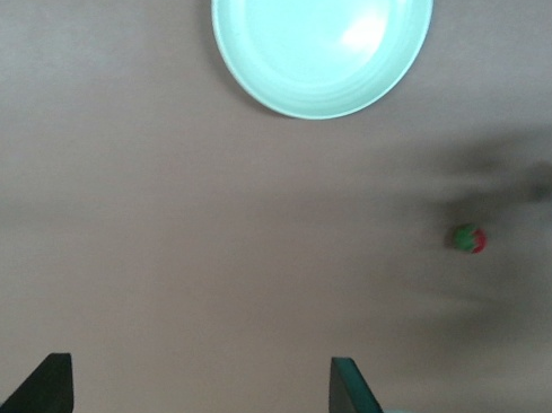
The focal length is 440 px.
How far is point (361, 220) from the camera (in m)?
0.483
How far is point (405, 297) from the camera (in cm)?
51.5
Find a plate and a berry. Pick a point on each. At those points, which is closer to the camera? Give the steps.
Plate: pixel (322, 25), depth ≈ 41.6 cm
Berry: pixel (469, 237), depth ≈ 48.2 cm
Comparison: 41.6 < 48.2
Closer to the camera: plate
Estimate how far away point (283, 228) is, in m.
0.483
